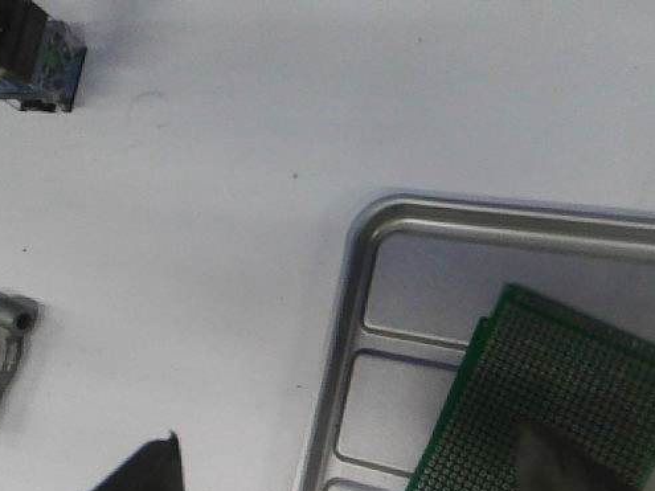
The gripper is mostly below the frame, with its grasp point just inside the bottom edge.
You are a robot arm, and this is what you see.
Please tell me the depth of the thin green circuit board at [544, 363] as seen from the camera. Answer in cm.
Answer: Around 20.9 cm.
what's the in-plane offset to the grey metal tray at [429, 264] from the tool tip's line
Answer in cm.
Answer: Jog 2.9 cm right and 0.3 cm up.
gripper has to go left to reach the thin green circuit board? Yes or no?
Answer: no
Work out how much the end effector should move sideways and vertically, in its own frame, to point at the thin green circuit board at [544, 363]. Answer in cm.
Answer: The gripper should go 6.3 cm right and 2.1 cm down.
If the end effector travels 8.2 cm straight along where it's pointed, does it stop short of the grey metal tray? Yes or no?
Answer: yes
